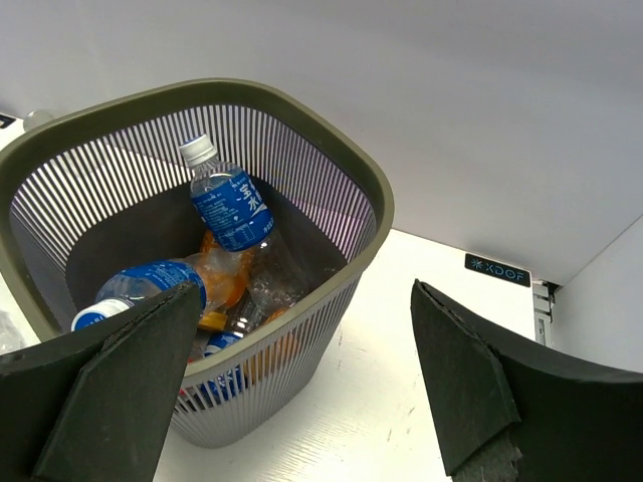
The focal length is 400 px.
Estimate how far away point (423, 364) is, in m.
0.134
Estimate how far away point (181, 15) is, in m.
0.509
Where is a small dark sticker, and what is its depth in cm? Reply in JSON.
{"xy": [5, 121], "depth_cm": 73.6}
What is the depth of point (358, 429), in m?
0.475
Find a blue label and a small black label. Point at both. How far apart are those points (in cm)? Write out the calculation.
Blue label: at (233, 210), depth ~ 38.2 cm
Small black label: at (492, 268), depth ~ 65.4 cm
Difference across the image ~ 37.7 cm
Depth difference = 65.4 - 38.2 = 27.2 cm
Straight-line distance = sqrt(difference across the image**2 + depth difference**2) = sqrt(37.7**2 + 27.2**2) = 46.5 cm
